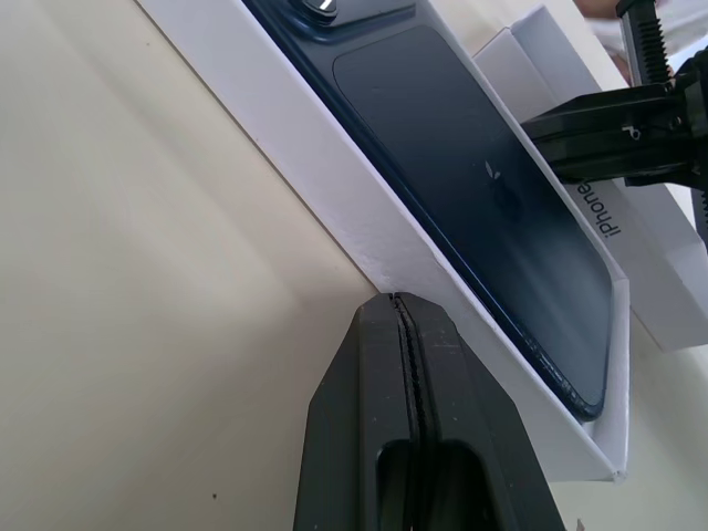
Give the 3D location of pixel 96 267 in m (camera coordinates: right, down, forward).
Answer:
(-0.048, 0.000, 0.080)

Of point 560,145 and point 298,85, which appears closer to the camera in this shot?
point 298,85

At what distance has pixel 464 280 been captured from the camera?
9.1 cm

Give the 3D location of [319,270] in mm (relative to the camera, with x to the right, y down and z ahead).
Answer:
(-9, 1, 108)

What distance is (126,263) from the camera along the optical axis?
0.08 metres

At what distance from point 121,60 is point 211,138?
2.7 cm

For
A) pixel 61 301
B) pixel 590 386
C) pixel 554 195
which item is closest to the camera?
pixel 61 301

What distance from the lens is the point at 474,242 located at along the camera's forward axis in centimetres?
9.7

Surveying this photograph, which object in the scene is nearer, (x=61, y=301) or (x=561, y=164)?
(x=61, y=301)

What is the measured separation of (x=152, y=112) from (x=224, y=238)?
33 millimetres

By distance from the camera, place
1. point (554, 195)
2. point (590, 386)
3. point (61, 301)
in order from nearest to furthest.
point (61, 301) < point (590, 386) < point (554, 195)

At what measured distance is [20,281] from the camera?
7.3 centimetres

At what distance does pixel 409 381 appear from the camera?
0.07 metres

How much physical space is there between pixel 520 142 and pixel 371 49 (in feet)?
0.23

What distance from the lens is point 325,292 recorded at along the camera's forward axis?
0.349 ft

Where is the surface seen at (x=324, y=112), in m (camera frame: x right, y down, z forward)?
(-0.006, -0.032, 0.089)

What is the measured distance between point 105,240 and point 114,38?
5.1cm

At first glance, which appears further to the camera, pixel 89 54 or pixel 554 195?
pixel 554 195

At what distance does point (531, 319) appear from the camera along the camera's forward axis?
9.9 cm

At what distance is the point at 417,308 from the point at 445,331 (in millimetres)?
11

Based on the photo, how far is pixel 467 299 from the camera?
9.0cm

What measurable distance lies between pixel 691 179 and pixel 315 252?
0.474ft

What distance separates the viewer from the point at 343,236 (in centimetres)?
10.0
